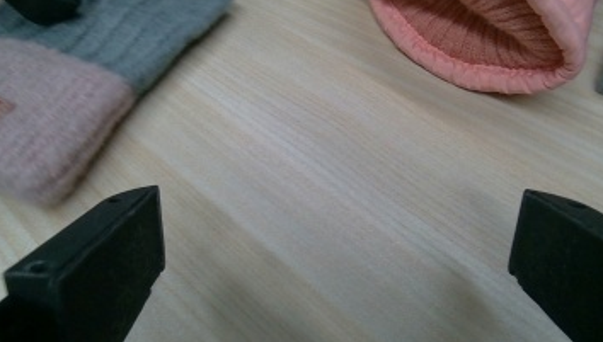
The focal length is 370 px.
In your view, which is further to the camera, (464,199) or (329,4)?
(329,4)

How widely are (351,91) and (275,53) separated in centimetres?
3.8

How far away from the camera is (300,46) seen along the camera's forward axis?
16.0 cm

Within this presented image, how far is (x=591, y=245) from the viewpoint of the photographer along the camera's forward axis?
0.064m

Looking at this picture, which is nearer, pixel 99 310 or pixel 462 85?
pixel 99 310

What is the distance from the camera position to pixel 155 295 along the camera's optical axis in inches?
4.40

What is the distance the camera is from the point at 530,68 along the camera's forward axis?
0.130 m

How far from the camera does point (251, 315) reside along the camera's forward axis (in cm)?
10.8

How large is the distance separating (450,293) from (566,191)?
0.055 metres

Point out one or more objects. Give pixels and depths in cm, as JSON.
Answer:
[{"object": "pink cuff", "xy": [33, 102], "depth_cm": 13.3}, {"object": "pink padded glove", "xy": [484, 36], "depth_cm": 13.6}]

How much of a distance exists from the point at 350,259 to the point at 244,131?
6.1 cm

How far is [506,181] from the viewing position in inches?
4.96

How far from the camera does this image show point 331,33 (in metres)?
0.164

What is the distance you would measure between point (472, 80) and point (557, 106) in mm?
33

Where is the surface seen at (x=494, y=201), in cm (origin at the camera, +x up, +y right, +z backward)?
(-1.0, 6.4, -12.2)

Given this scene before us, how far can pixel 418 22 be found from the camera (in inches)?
5.94

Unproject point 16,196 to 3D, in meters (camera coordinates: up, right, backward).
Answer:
(-0.009, -0.098, -0.125)

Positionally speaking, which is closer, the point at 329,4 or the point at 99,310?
the point at 99,310
